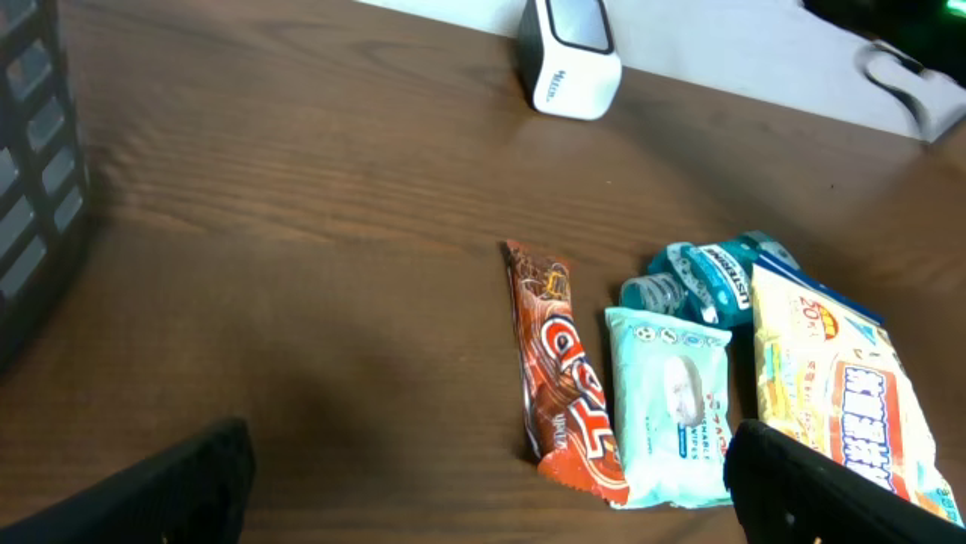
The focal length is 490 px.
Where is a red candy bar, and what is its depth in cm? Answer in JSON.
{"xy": [565, 402], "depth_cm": 26.8}
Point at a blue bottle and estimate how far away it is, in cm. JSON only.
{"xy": [692, 287], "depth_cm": 34.3}
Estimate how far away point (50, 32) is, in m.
0.178
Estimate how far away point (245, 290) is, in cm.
27.7
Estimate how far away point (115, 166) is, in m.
0.300
